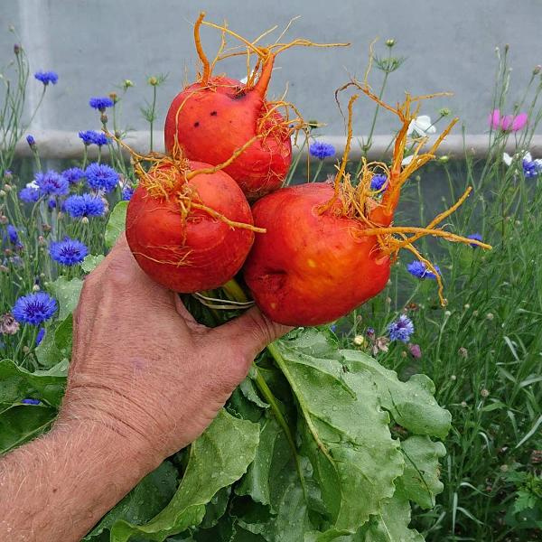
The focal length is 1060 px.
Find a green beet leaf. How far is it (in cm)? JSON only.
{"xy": [340, 428], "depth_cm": 65.1}
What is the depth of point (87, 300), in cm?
59.3
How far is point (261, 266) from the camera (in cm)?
56.4
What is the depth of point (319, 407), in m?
0.664
